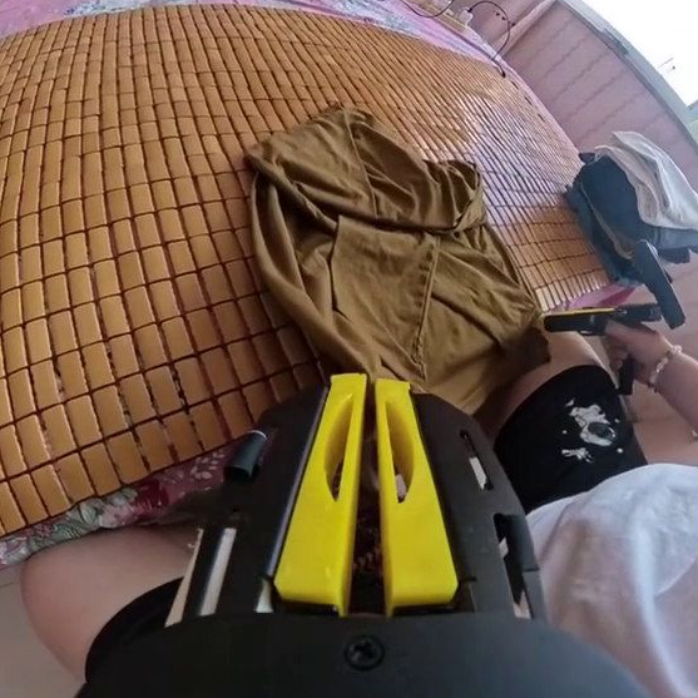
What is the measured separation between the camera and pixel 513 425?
508mm

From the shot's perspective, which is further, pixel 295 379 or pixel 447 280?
pixel 447 280

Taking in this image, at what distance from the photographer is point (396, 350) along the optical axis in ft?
1.463

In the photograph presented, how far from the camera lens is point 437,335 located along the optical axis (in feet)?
1.568

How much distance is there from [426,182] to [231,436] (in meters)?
0.442

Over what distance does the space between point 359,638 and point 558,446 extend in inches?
19.31

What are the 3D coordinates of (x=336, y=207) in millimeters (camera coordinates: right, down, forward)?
(-18, -188, 451)

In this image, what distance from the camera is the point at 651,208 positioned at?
1.962 feet

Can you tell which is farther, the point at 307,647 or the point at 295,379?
the point at 295,379

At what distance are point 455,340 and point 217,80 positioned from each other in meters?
0.605

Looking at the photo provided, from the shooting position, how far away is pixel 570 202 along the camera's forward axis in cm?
85.3

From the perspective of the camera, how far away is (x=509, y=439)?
49.8 cm

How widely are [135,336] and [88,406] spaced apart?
0.282 feet

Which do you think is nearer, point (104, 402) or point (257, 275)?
point (104, 402)

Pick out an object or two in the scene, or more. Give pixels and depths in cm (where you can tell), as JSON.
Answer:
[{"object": "bamboo mat", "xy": [60, 201]}, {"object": "brown long sleeve", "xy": [386, 263], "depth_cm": 47.3}]

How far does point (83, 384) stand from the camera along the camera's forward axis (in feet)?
0.963

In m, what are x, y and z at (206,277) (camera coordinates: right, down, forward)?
(-0.162, -0.082, 0.382)

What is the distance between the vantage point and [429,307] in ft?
1.577
